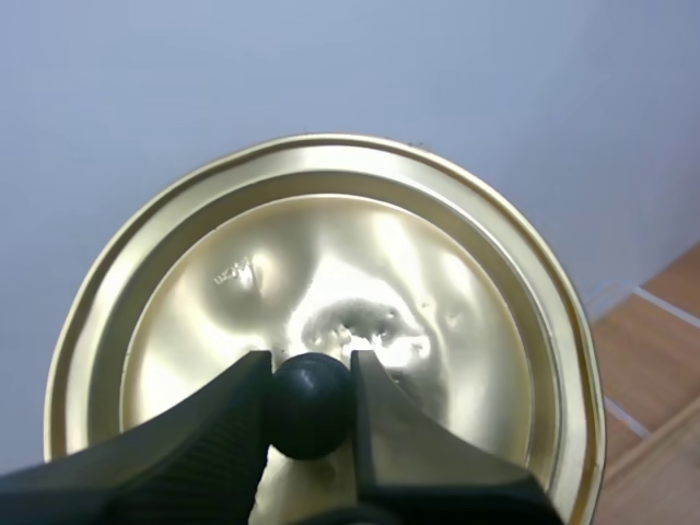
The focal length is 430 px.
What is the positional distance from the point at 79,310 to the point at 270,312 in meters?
0.064

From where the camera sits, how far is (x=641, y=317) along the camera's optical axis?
58.5 centimetres

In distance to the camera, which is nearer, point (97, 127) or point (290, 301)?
point (290, 301)

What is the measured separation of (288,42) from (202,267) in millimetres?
172

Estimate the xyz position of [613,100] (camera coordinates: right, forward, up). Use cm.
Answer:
(24.5, 40.5, 15.5)

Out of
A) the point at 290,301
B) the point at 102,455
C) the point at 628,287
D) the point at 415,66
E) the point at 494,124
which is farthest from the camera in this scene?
the point at 628,287

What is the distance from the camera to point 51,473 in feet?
0.201

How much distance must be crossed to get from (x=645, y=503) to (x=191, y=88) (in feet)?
1.817

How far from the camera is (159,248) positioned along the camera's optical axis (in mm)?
151

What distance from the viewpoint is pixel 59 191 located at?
23.9 centimetres

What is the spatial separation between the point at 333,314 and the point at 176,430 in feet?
0.250

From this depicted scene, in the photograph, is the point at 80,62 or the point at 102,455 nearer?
the point at 102,455

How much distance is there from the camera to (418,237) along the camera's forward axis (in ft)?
0.501

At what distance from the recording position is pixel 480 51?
12.68 inches

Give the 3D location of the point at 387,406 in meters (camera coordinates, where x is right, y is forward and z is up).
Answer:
(0.006, 0.087, -0.030)

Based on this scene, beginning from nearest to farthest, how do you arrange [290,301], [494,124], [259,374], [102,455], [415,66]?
[102,455], [259,374], [290,301], [415,66], [494,124]

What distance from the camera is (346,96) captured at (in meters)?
0.291

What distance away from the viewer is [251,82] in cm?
26.0

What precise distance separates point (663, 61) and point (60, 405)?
1.767 feet

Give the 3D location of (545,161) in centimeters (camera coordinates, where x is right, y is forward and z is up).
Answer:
(17.7, 40.0, 9.5)

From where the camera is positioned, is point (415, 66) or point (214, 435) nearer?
point (214, 435)

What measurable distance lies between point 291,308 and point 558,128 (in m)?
0.348

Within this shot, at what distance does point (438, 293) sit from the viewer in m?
0.149
